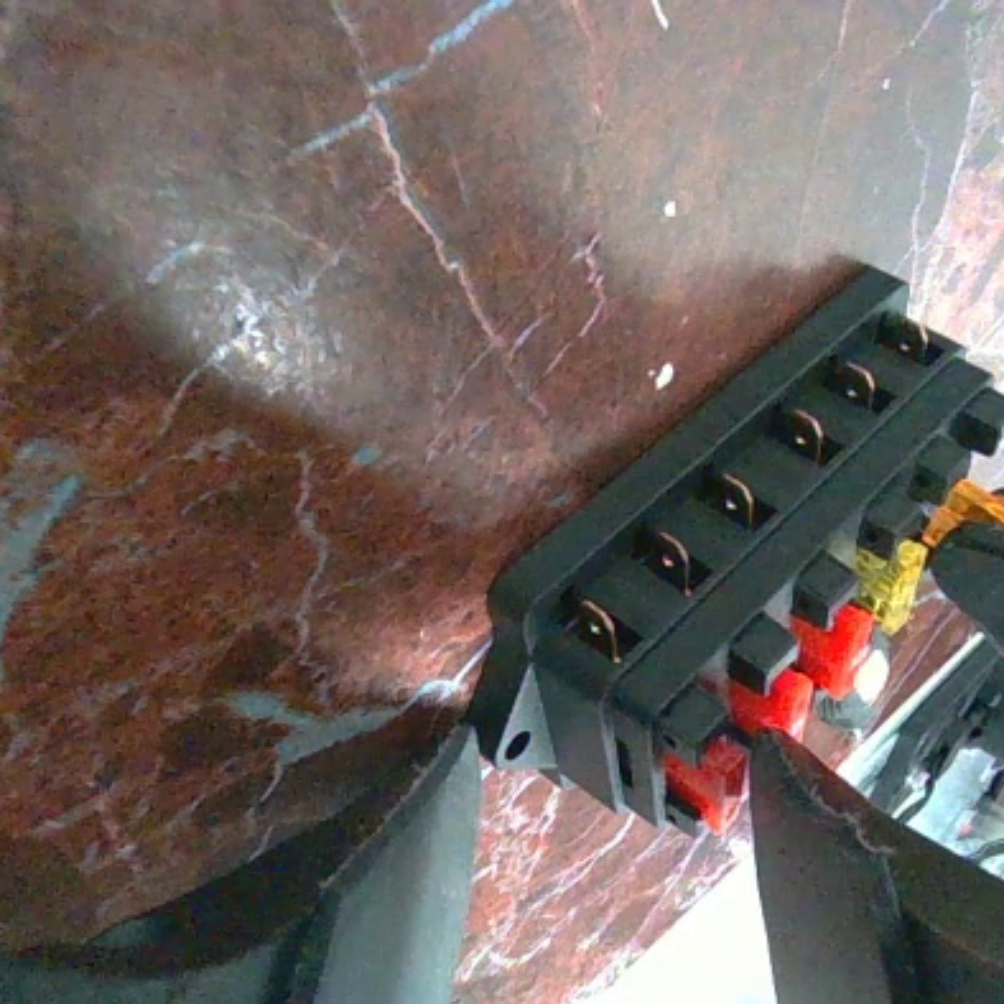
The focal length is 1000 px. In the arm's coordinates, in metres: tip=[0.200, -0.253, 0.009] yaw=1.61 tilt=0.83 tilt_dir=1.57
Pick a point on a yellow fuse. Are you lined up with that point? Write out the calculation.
Yellow fuse: at (888, 584)
Going straight down, the gripper lands at: (575, 734)
Offset right in the image ≈ 0.049 m
Offset up in the image ≈ 0.008 m
Image right, in the arm's axes = (cos(yaw), sin(yaw)) = (cos(1.61), sin(1.61)) = (-0.039, 0.999)
Image up, in the arm's axes = (-sin(yaw), cos(yaw)) = (-0.999, -0.039)
Move = offset right * image right + offset up * image up = 0.049 * (-0.039, 0.999) + 0.008 * (-0.999, -0.039) = (-0.010, 0.049) m
New position = tip + move = (0.200, -0.253) + (-0.010, 0.049) = (0.190, -0.204) m
Length of the move = sqrt((-0.010)^2 + 0.049^2) = 0.050 m
Lined up (within 0.02 m)? 0.050 >= 0.02, so no
